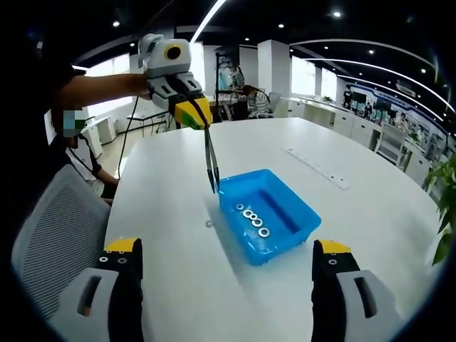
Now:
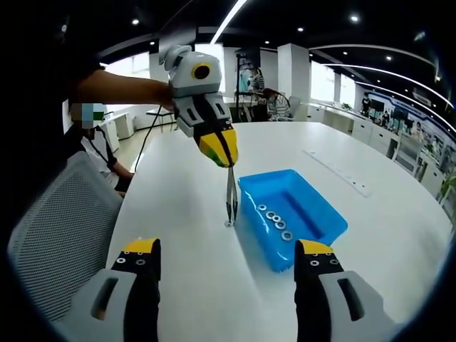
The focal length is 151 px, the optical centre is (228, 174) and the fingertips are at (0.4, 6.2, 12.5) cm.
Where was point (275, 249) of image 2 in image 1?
[252, 245]
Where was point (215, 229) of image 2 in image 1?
[197, 231]
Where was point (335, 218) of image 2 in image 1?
[309, 214]
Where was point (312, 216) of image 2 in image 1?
[288, 213]
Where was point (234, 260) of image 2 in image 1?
[216, 258]
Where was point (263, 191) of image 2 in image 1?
[240, 191]
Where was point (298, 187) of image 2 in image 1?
[274, 185]
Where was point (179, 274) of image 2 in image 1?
[166, 275]
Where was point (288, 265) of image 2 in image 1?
[265, 259]
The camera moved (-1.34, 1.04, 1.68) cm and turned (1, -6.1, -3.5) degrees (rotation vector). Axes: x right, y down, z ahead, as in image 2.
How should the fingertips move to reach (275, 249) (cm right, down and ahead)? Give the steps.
In image 1: (252, 245)
Lens distortion: too large to triangulate
Estimated depth ≈ 14.9 cm
Right of the camera ≈ 5.2 cm
Down from the camera ≈ 8.4 cm
Offset = (right, down, depth) − fingertips = (5.2, 8.4, 14.9) − (0.4, 6.2, 12.5) = (4.8, 2.2, 2.4) cm
If I closed now, would that point be between the fingertips? no
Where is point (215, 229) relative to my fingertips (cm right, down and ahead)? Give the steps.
In image 1: (197, 231)
Lens distortion: small
Without the rotation = (197, 231) rotated by (-1, 6.1, 3.5) degrees = (210, 232)
Parallax in x = 210 − 215 = -5 px, too small to triangulate
Estimated depth ≈ 23.3 cm
Right of the camera ≈ -2.2 cm
Down from the camera ≈ 9.0 cm
Offset = (right, down, depth) − fingertips = (-2.2, 9.0, 23.3) − (0.4, 6.2, 12.5) = (-2.6, 2.8, 10.8) cm
If I closed now, would that point be between the fingertips? no
